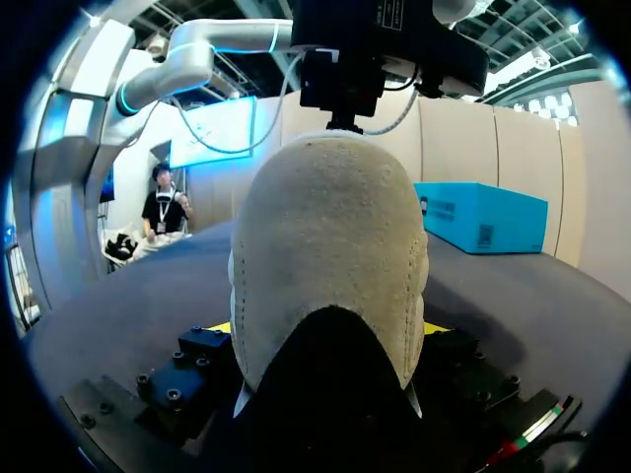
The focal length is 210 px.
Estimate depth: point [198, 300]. About 18.2 cm from the camera.
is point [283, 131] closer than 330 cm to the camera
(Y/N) Y
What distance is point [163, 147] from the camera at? It's roughly 178.5 cm from the lens.
